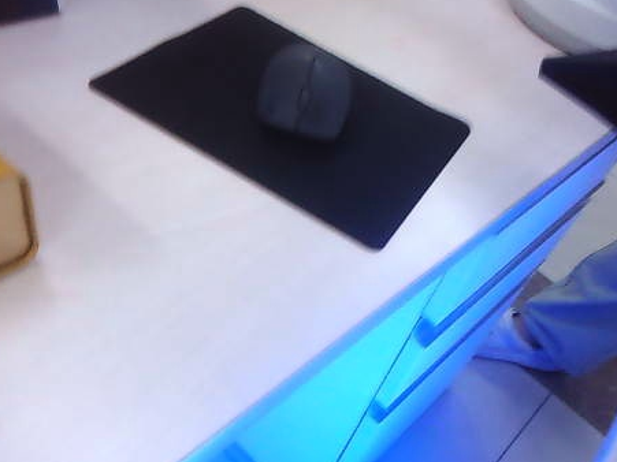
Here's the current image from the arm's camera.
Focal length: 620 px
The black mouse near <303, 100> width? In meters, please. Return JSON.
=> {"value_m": 0.060}
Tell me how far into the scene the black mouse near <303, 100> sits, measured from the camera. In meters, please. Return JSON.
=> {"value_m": 0.408}
